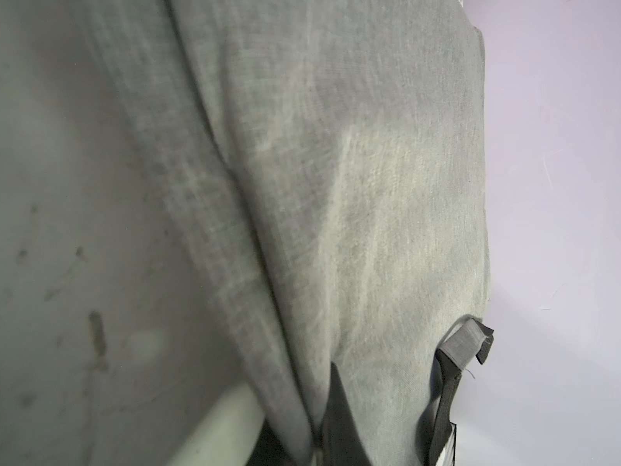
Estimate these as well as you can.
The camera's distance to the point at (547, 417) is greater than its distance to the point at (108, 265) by 36.3 cm.
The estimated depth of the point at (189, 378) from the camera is 8.7 cm.
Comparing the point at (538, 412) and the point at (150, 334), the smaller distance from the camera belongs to the point at (150, 334).
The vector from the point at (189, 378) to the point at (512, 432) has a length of 61.3 cm.
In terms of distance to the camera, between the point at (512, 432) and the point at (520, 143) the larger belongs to the point at (512, 432).
